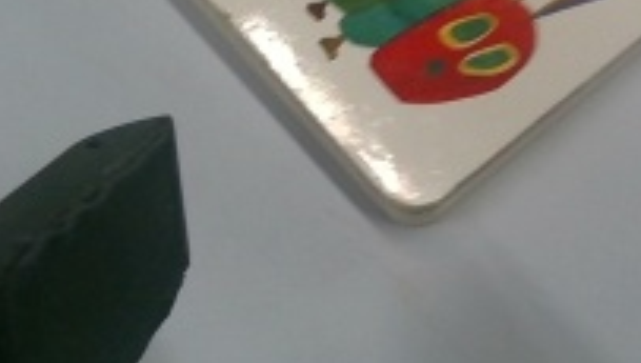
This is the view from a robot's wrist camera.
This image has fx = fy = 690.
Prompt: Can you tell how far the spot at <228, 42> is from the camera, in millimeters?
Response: Around 186 millimeters

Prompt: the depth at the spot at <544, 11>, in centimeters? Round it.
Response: Around 17 centimeters

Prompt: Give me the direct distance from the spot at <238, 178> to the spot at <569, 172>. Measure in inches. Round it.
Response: Around 3 inches

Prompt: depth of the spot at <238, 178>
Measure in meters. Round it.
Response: Around 0.17 meters

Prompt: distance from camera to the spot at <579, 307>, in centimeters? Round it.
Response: Around 14 centimeters

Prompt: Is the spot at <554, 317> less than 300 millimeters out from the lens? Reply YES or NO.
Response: YES

